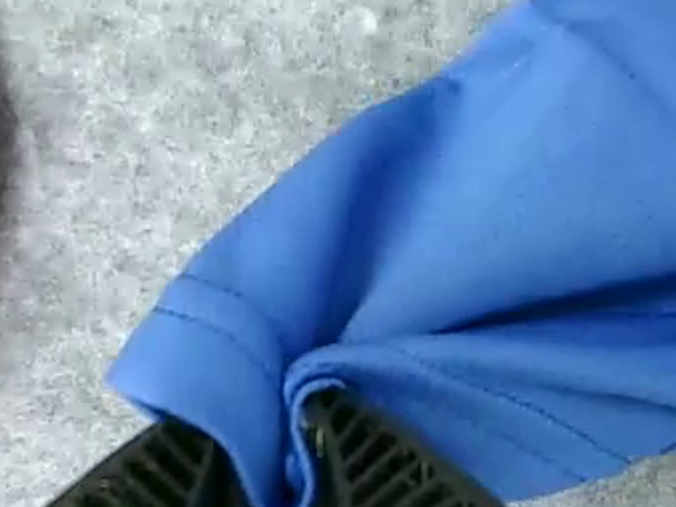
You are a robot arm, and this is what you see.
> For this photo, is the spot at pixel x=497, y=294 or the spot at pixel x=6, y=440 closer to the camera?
The spot at pixel x=497, y=294
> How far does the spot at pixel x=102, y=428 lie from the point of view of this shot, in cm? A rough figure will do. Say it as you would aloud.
Nineteen centimetres
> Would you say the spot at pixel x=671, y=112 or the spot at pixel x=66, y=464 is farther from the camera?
The spot at pixel x=66, y=464
